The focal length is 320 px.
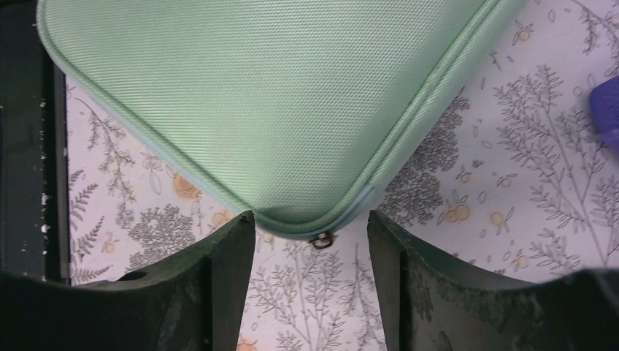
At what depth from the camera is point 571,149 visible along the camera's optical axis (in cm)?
22.1

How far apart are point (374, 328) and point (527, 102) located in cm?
19.9

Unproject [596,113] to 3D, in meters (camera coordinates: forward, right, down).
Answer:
(0.202, 0.184, -0.042)

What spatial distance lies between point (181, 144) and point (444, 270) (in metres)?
0.138

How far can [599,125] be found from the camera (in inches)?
7.94

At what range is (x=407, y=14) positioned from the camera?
14.5 centimetres

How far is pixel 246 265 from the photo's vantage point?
5.08 inches

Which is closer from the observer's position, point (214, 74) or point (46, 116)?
point (214, 74)

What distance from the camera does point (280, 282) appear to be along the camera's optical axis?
24.3 cm

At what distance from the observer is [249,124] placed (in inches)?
6.14

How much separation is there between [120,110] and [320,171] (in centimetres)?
11.4

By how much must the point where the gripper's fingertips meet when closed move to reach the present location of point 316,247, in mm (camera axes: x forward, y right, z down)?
(91, 4, 34)

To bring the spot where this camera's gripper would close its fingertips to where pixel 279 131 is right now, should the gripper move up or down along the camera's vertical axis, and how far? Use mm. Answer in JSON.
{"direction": "up", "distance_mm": 41}

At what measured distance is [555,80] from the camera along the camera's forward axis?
22.7 centimetres

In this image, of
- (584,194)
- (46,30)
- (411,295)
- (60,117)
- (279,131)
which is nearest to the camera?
(411,295)

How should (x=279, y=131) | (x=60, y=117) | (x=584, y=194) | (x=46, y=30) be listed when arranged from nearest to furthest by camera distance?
(x=279, y=131)
(x=46, y=30)
(x=584, y=194)
(x=60, y=117)

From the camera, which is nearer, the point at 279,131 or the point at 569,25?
the point at 279,131

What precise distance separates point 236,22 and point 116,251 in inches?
8.60

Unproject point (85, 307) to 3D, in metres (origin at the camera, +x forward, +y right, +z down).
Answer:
(0.044, -0.032, 0.018)

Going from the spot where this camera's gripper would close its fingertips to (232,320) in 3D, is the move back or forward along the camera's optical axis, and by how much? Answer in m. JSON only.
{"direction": "back", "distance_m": 0.041}

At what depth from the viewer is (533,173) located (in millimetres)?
223

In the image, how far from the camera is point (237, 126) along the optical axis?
157 millimetres

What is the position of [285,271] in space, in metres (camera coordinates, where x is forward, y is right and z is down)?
(0.243, -0.021, 0.071)

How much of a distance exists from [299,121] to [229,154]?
3.9 centimetres

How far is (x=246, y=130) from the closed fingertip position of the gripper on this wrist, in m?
0.053

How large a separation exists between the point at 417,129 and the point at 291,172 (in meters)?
0.064

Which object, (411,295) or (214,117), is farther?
(214,117)
